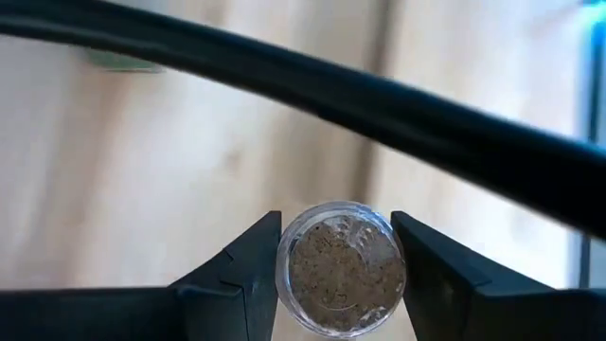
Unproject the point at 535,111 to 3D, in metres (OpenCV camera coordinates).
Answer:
(0.192, -0.052, 0.258)

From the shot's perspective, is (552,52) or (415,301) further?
(552,52)

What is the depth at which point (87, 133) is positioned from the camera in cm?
19.8

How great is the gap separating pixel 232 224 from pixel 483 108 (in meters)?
0.21

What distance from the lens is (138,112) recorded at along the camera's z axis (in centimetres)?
20.8

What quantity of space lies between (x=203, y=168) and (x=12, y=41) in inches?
5.40

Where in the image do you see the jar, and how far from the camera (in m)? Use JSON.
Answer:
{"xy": [341, 270], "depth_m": 0.083}

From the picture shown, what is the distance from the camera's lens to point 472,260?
0.225ft

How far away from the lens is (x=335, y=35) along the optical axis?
257 millimetres

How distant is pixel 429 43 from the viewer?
9.05 inches

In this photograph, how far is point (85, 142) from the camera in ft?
0.65

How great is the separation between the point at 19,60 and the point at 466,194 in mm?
315

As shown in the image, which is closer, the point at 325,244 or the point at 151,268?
the point at 325,244

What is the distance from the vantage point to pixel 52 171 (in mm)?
191

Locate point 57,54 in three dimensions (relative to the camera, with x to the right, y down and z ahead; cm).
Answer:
(-16.3, -7.6, 19.5)

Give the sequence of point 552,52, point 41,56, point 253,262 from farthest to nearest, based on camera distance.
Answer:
point 552,52
point 41,56
point 253,262

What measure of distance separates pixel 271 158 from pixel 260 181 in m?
0.02

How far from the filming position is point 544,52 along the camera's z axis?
0.27 m
